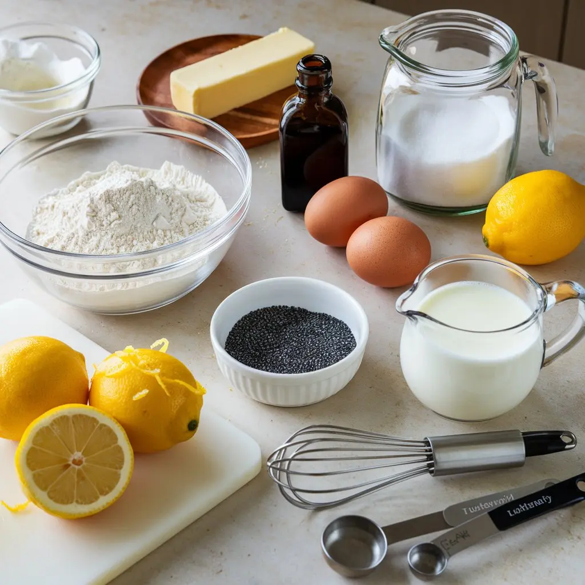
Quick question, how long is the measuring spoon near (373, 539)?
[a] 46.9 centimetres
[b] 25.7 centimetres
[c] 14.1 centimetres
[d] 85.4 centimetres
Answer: c
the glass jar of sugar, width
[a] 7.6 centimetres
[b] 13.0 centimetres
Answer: b
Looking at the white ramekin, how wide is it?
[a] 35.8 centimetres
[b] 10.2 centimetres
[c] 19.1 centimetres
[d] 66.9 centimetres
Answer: b
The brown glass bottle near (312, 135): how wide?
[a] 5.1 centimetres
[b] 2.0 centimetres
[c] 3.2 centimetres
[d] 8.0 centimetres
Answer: a
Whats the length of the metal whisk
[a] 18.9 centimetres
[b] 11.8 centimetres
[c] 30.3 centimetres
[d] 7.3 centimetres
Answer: a
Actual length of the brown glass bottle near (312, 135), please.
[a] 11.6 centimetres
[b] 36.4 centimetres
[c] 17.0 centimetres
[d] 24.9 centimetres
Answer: a
